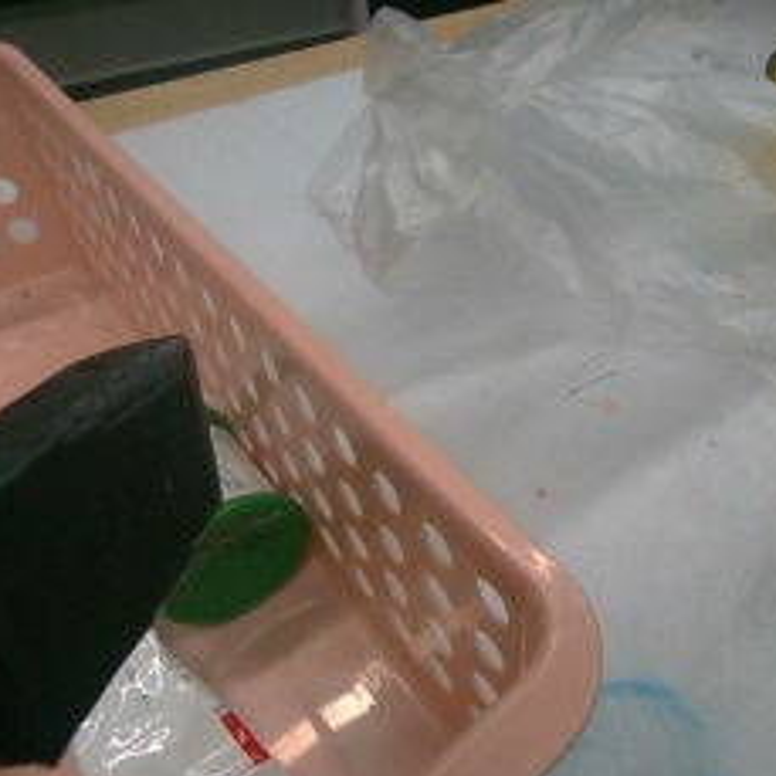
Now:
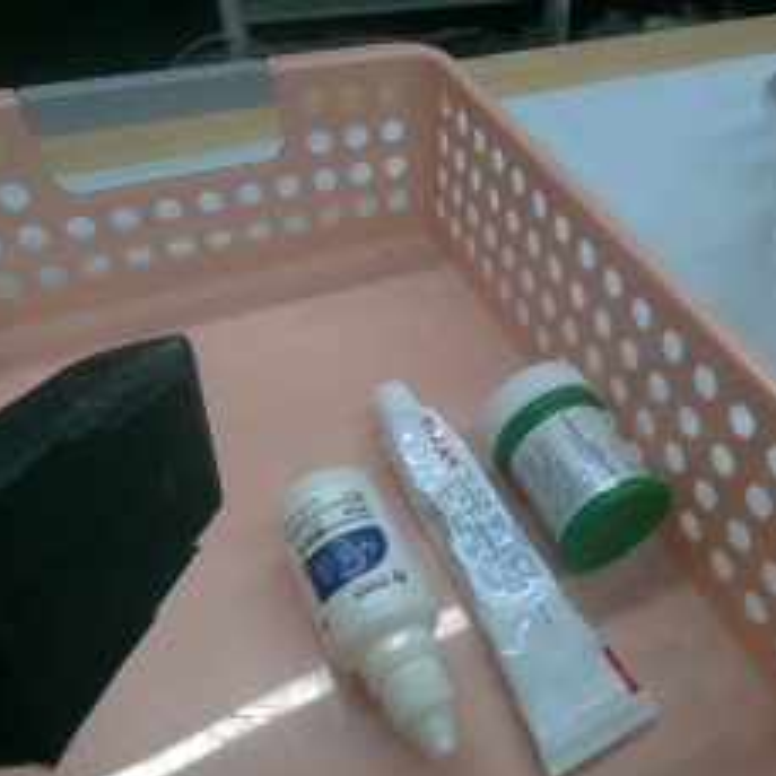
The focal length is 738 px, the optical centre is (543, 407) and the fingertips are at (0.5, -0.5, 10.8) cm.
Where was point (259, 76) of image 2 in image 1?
out of view
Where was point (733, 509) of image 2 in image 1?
[343, 515]
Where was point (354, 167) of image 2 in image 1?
out of view
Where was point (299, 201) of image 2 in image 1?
out of view
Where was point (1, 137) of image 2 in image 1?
out of view
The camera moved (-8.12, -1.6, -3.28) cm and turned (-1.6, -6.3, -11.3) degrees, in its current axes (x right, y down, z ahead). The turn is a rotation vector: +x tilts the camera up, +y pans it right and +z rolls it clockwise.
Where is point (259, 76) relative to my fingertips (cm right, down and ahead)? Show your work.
Same point in image 1: out of view, so can't triangulate
Depth by eye ≈ 26.1 cm
Right of the camera = (x - centre x) × depth / focal length = (259 - 543) × 26.1 / 738 = -10.0 cm
Down from the camera = (y - centre y) × depth / focal length = (76 - 407) × 26.1 / 738 = -11.7 cm
Offset = (right, down, depth) - fingertips = (-10.0, -11.7, 26.1) - (0.5, -0.5, 10.8) = (-10.5, -11.2, 15.3) cm
Would the fingertips close on that exact spot? no
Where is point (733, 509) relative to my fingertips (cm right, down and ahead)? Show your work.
Same point in image 1: (343, 515)
Lens distortion: small
Corrected for the turn = (343, 515) rotated by (1.6, 6.3, 11.3) degrees = (413, 460)
Shift in x = 413 - 733 = -320 px
Pixels from centre = 413 - 543 = -130 px
Depth = (focal length × move right - pixels from centre × move ahead) / shift = (738 × (-8.12) - (-130) × (-3.28)) / (-320) = (-5992.56 - 426.4) / (-320) = -6418.96 / (-320) = 20.1 cm
Right of the camera = (x - centre x) × depth / focal length = (733 - 543) × 20.1 / 738 = 5.2 cm
Down from the camera = (y - centre y) × depth / focal length = (509 - 407) × 20.1 / 738 = 2.8 cm
Offset = (right, down, depth) - fingertips = (5.2, 2.8, 20.1) - (0.5, -0.5, 10.8) = (4.7, 3.3, 9.3) cm
Would the fingertips close on that exact spot? no
